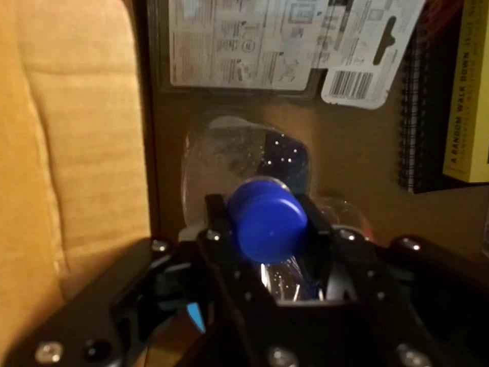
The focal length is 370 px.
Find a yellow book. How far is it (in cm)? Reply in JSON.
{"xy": [485, 92], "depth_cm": 25.9}
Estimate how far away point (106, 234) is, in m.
0.116
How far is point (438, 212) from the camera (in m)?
0.320
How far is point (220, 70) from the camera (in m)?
0.271
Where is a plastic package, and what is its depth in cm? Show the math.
Pixel: (241, 46)
Edges: (150, 49), (314, 49)
Apparent span = 314 - 150 = 164 px
True span ≈ 11.7 cm
Distance = focal length × true span / apparent span = 370 × 11.7 / 164 = 26.4 cm
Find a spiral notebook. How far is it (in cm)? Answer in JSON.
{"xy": [419, 117], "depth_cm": 29.4}
